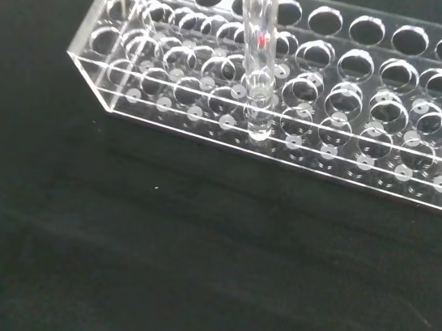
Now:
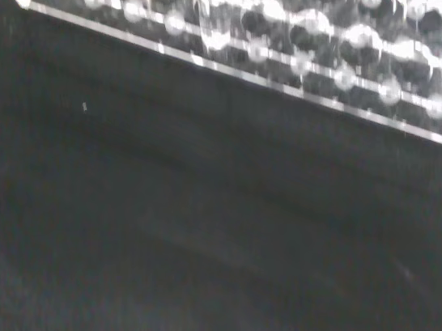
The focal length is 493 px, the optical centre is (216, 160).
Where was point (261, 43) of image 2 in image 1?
[296, 137]
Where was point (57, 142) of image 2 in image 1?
[136, 217]
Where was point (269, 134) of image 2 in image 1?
[305, 209]
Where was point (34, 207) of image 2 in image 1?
[120, 271]
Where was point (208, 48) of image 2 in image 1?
[253, 141]
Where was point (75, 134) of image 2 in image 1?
[151, 211]
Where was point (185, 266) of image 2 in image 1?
[241, 319]
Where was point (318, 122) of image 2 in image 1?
[345, 198]
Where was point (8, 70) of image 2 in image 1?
[98, 161]
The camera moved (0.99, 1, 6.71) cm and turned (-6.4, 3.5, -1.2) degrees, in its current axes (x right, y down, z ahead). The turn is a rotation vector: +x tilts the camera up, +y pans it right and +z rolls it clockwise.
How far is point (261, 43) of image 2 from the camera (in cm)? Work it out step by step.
In image 1: (296, 137)
Lens distortion: small
Without the rotation = (296, 137) rotated by (6.4, -3.5, 1.2) degrees = (267, 83)
Shift in y = 83 − 43 = 40 px
Pixels from centre = 83 − 160 = -77 px
Depth = (focal length × move down − pixels from centre × move ahead) ÷ shift = (493 × 1 − (-77) × 6.71) ÷ 40 = (493 − (-516.67)) ÷ 40 = 1009.67 ÷ 40 = 25.2 cm
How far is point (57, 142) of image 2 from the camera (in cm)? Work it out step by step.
In image 1: (136, 217)
Lens distortion: small
Without the rotation = (136, 217) rotated by (6.4, -3.5, 1.2) degrees = (105, 160)
Shift in x = 105 − 57 = 48 px
Pixels from centre = 105 − 216 = -111 px
Depth = (focal length × move right − pixels from centre × move ahead) ÷ shift = (493 × 0.99 − (-111) × 6.71) ÷ 48 = (488.07 − (-744.81)) ÷ 48 = 1232.88 ÷ 48 = 25.7 cm
